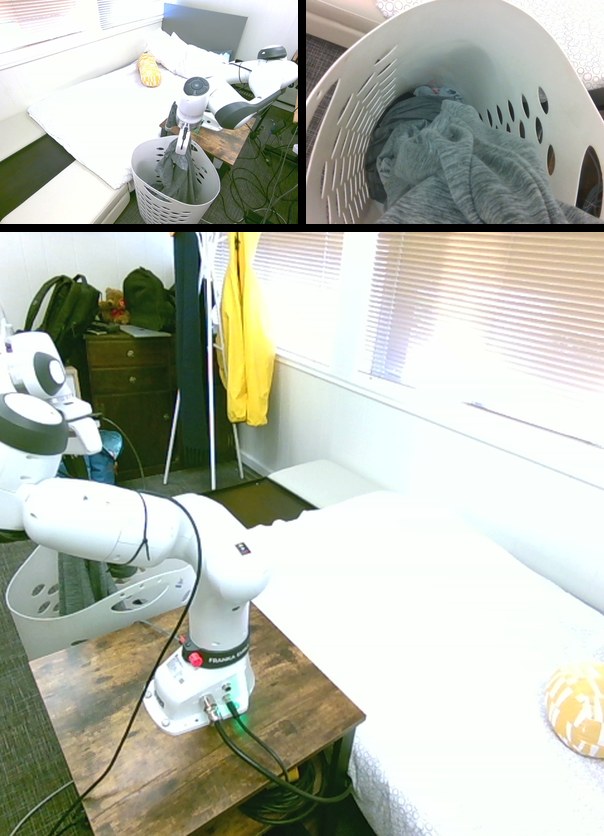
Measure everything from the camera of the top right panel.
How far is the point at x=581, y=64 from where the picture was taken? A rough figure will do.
About 0.57 metres.
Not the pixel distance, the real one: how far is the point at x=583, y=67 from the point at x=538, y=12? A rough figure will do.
About 0.14 metres.
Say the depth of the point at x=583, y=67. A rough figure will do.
About 0.57 metres.
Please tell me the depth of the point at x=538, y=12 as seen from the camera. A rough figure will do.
About 0.56 metres.
